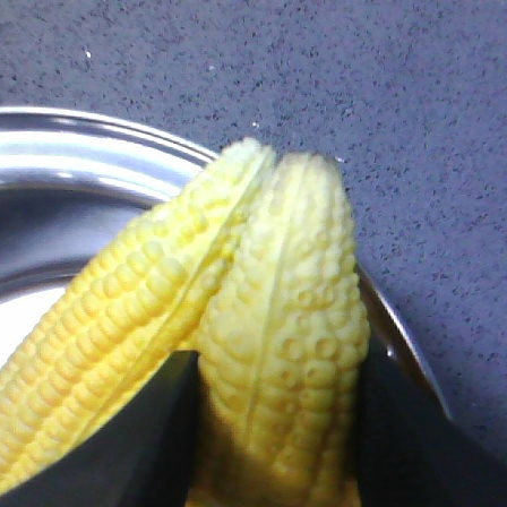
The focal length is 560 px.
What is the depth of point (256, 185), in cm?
14.0
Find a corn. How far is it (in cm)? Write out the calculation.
Pixel: (282, 336)
Edges: (194, 345), (364, 354)
Span in the image = sqrt((364 - 194)^2 + (354 - 345)^2) = 170 px
Real span ≈ 3.5 cm
Distance from the camera = focal length * real span / span in the image = 560 * 3.5 / 170 = 11.5 cm
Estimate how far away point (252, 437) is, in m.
0.11
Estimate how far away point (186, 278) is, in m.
0.14
